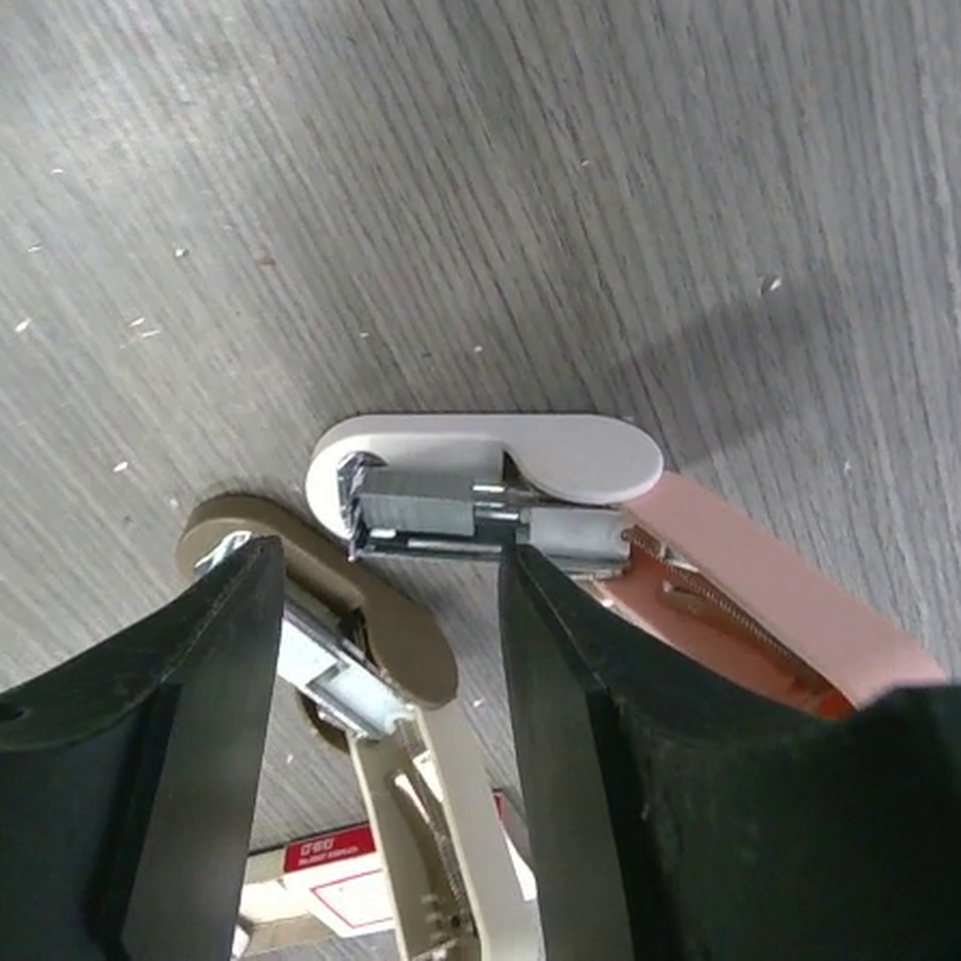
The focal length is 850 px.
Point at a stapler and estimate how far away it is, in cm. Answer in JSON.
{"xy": [467, 486], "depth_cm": 15.8}
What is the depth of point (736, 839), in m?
0.052
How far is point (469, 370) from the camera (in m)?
0.159
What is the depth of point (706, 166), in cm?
13.6
